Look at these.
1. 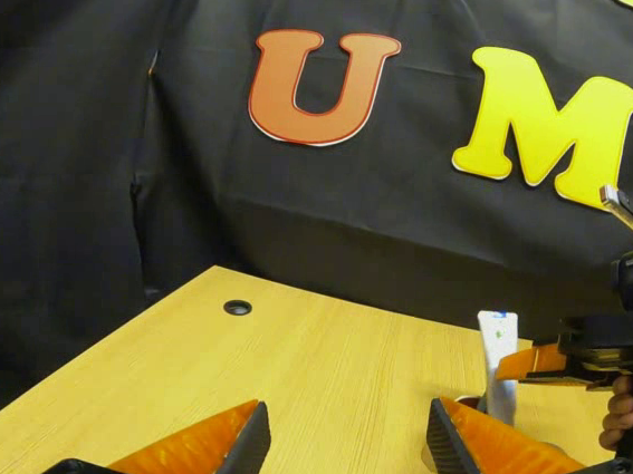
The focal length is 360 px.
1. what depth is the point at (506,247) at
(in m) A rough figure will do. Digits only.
0.61
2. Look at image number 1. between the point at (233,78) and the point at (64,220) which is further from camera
point at (233,78)
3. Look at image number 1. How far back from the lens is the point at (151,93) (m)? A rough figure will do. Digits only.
0.63
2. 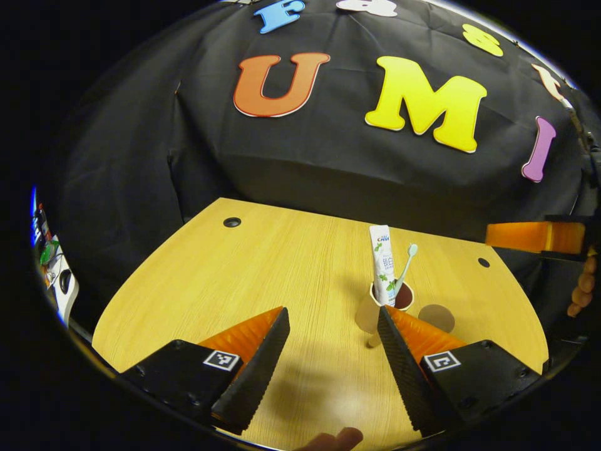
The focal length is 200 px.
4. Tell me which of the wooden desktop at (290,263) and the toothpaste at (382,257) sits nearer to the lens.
toothpaste
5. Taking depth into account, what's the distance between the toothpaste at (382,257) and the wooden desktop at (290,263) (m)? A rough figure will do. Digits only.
0.22
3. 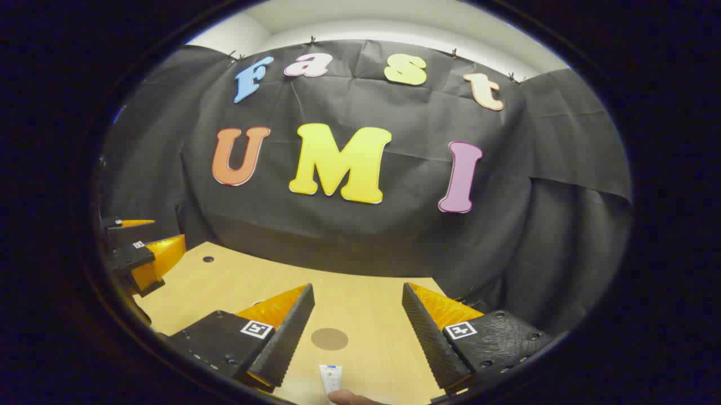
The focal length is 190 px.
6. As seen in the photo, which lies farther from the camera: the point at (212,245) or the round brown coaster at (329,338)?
point at (212,245)
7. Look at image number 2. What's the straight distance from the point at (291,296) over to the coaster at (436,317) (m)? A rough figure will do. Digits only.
0.29
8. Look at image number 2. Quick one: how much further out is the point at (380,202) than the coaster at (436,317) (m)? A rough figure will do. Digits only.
0.29
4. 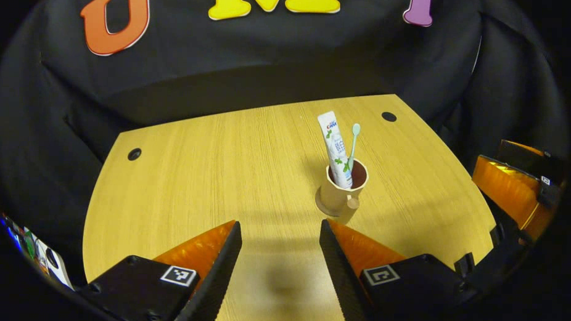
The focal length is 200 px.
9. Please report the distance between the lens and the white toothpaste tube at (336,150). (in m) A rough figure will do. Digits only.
0.29
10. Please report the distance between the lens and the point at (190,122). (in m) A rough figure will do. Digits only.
0.56
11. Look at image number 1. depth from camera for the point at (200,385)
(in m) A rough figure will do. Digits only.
0.41
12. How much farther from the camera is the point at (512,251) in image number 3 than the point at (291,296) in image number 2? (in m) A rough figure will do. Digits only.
0.33
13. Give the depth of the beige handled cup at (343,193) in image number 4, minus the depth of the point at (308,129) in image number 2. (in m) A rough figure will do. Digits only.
-0.22
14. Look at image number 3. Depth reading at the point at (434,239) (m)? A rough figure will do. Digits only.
0.70
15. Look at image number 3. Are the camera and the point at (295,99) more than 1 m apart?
No
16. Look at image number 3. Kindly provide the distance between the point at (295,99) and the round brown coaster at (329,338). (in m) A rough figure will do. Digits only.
1.02
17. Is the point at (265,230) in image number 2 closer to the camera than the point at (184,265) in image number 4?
No
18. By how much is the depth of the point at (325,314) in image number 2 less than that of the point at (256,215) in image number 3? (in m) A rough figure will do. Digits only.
0.38
